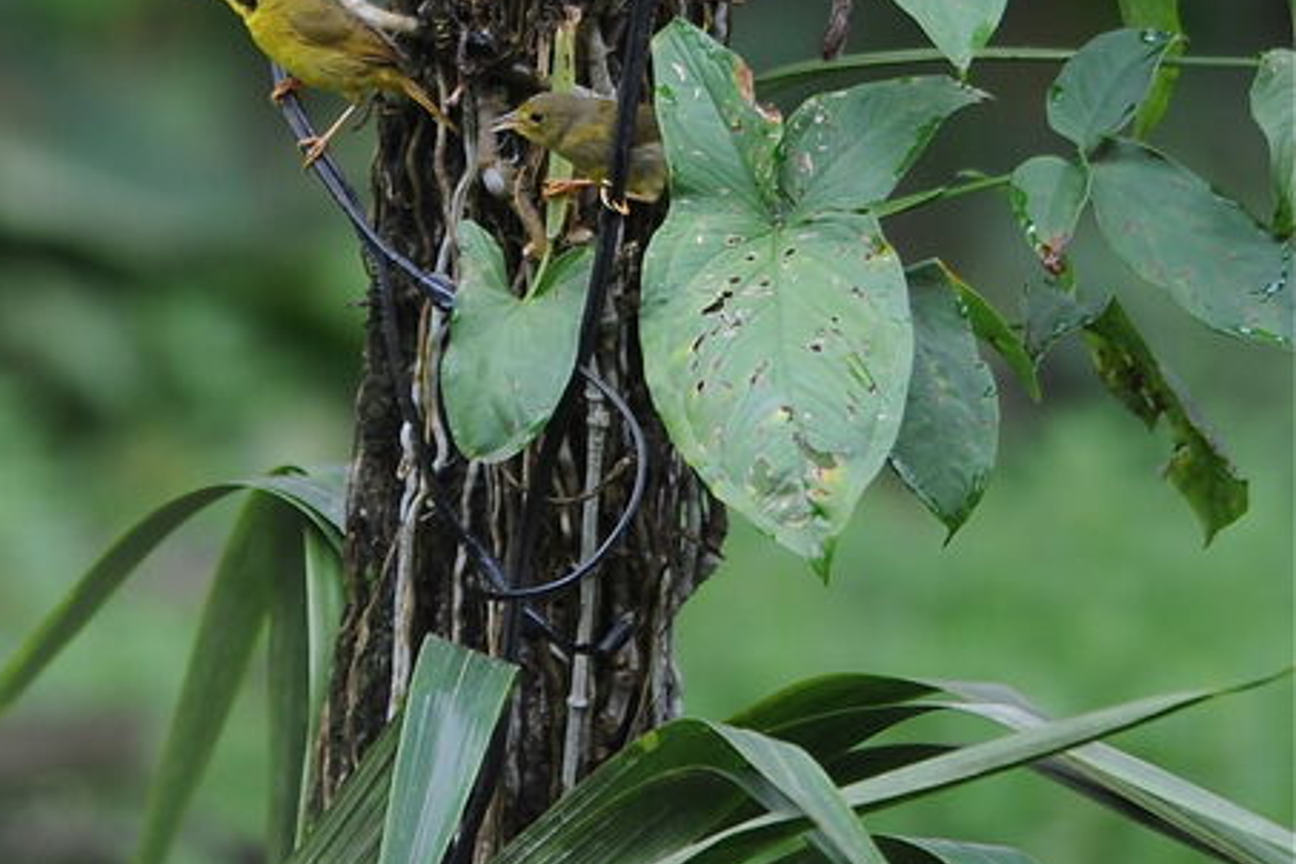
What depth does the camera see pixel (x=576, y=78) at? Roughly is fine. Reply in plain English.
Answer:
Maybe 6 feet.
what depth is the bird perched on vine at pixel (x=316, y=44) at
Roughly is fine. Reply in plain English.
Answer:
Depth: 6 feet.
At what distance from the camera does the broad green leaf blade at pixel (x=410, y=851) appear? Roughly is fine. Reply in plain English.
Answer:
That's 5 feet.
